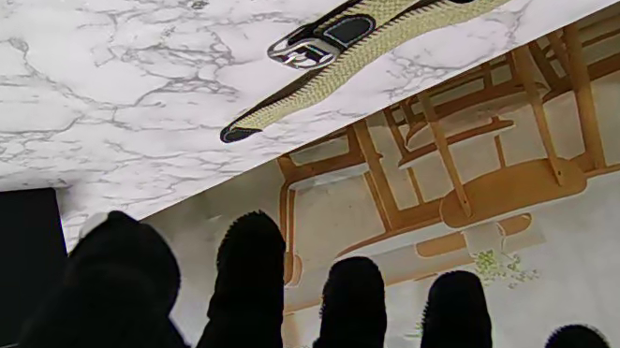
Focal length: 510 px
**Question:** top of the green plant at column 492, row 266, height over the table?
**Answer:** 8.3 inches.

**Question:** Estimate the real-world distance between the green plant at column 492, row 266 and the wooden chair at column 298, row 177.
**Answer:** 12.0 inches.

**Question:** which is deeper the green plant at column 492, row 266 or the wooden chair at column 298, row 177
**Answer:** The wooden chair.

